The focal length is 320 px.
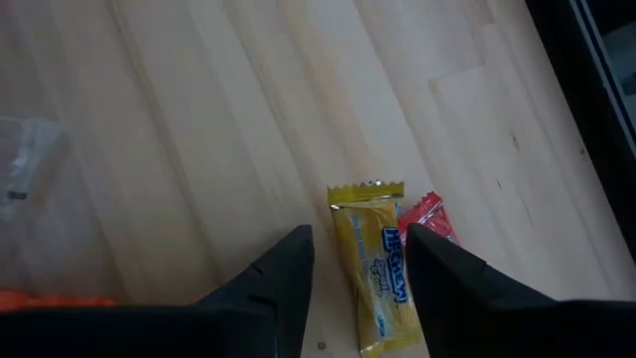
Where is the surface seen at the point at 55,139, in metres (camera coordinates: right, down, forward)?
(-0.071, -0.011, 0.086)

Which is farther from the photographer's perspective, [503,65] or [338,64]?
[503,65]

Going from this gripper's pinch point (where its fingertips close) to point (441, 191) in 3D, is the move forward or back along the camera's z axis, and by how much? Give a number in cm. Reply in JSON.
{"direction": "forward", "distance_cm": 3.4}

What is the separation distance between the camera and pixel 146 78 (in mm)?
99

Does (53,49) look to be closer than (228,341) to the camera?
No

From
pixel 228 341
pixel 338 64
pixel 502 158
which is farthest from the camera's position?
pixel 502 158

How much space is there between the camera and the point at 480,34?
17.7 centimetres

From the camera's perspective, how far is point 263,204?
107 millimetres

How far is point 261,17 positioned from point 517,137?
0.475 feet

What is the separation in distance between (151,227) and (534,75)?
217mm

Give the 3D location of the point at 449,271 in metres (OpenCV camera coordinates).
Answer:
(0.028, 0.020, 0.070)

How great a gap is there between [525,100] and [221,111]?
6.71 inches

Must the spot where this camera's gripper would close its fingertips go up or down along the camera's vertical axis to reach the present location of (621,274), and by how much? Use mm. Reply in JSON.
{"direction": "down", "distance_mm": 39}

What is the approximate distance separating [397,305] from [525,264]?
92mm

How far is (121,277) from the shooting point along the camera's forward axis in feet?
0.285

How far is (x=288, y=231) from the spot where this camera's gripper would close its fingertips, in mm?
21

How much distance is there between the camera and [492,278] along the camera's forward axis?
0.216ft

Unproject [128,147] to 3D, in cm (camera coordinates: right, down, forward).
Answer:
(-5.6, -1.0, 9.3)

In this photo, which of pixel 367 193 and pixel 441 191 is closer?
pixel 367 193

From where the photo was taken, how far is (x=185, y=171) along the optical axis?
0.099 m

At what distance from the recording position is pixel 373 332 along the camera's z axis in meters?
0.108

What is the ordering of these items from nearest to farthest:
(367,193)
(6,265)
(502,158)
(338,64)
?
(6,265) < (367,193) < (338,64) < (502,158)

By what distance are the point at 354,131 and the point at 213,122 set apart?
0.054m

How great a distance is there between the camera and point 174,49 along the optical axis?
0.340 ft

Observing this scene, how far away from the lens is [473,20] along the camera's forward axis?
17.6 centimetres

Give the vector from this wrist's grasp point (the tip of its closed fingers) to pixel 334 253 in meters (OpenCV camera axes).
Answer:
(-0.006, 0.007, 0.006)
